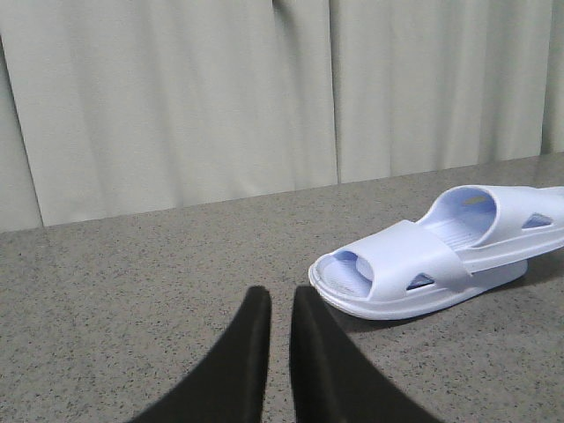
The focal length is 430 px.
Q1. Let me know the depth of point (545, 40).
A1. Its depth is about 699mm.

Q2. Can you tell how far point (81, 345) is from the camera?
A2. Approximately 380mm.

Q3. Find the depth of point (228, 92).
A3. About 607mm.

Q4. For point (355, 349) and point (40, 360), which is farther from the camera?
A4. Farther: point (40, 360)

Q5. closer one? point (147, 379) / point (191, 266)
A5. Point (147, 379) sits closer.

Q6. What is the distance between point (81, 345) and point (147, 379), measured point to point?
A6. Roughly 80mm.

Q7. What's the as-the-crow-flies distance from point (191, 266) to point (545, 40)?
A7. Best guess: 649mm.

